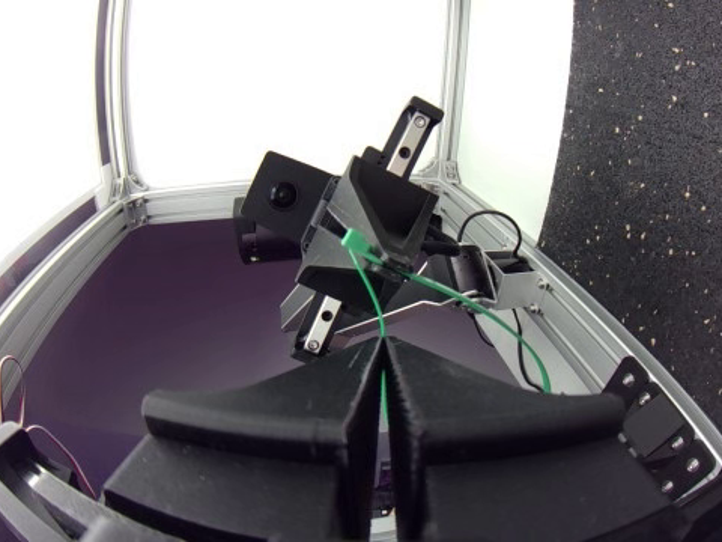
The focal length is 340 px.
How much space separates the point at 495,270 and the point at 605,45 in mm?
321

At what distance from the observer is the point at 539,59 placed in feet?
1.238

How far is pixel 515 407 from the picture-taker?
0.043 meters

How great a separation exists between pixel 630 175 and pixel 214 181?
0.761m

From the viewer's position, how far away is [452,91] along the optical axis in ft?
2.119

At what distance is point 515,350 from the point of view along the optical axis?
532 millimetres

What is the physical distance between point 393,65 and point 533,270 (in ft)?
1.698

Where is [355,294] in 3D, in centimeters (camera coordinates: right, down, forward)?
(-0.3, 1.2, 17.6)

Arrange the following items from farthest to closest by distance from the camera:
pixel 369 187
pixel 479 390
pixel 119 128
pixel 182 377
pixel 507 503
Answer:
1. pixel 182 377
2. pixel 119 128
3. pixel 369 187
4. pixel 479 390
5. pixel 507 503

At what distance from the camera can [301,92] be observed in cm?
64.1

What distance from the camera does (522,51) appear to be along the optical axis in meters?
0.411

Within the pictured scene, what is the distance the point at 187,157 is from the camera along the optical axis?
66.5 cm

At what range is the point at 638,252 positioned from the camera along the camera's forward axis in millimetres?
263

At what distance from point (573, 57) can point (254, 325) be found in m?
1.696

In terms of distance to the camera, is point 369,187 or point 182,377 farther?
point 182,377

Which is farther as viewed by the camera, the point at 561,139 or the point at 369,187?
the point at 561,139

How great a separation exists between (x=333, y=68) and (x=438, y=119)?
573 mm

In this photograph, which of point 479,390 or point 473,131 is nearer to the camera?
point 479,390

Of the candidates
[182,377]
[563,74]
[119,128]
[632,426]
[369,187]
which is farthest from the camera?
[182,377]

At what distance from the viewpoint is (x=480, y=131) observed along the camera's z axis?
1.948ft

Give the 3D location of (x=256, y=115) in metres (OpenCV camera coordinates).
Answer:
(-0.228, -0.326, 0.650)

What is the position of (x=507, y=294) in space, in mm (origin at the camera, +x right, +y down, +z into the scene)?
(192, 32, 421)

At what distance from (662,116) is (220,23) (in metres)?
0.766
